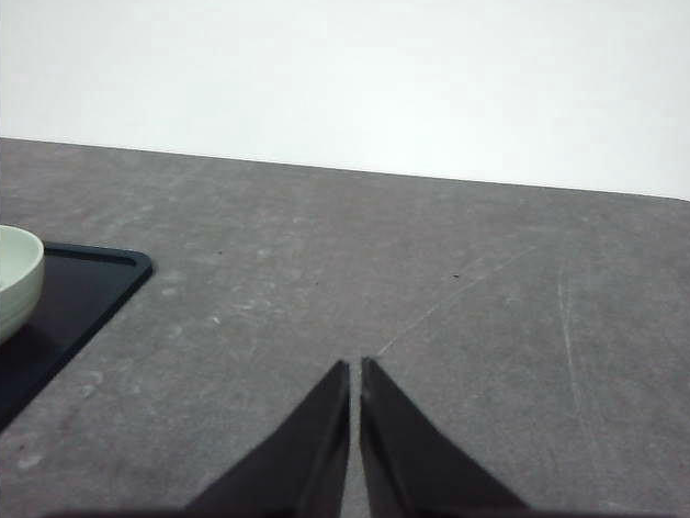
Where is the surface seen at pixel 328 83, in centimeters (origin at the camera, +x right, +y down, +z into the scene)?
(-2.2, -23.8, 67.4)

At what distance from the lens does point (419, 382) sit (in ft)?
1.093

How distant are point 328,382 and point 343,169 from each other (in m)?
0.637

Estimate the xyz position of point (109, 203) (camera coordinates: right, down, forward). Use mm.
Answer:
(-266, -63, 567)

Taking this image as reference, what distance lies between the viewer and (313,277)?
1.469ft

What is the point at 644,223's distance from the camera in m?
0.611

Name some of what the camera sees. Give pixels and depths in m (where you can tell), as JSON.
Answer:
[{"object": "bowl", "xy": [13, 274]}, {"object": "tray", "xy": [76, 292], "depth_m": 0.399}]

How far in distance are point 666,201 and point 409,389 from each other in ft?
1.868

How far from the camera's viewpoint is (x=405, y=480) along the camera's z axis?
0.241 ft

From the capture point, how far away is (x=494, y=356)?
14.28 inches

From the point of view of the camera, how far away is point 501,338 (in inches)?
15.07

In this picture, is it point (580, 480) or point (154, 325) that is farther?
point (154, 325)

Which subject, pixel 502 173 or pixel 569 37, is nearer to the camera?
pixel 569 37

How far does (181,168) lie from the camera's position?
0.688 metres

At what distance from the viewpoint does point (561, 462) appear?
281 mm

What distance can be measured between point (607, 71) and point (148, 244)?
1.926 feet

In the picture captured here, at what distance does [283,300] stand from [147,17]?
19.01 inches
